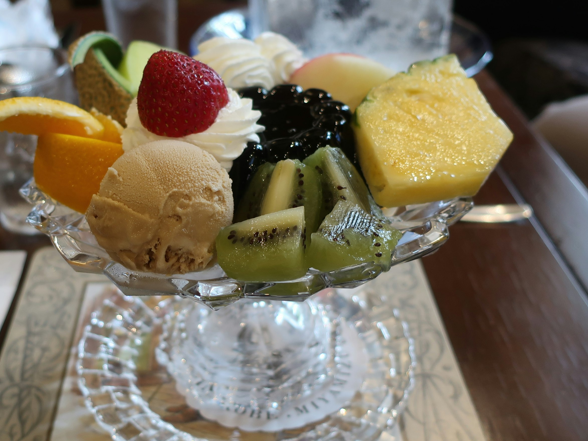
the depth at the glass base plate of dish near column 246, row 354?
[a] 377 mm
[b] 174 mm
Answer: a
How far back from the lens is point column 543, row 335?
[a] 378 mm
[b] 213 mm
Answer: a
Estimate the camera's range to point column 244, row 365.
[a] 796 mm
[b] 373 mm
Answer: b
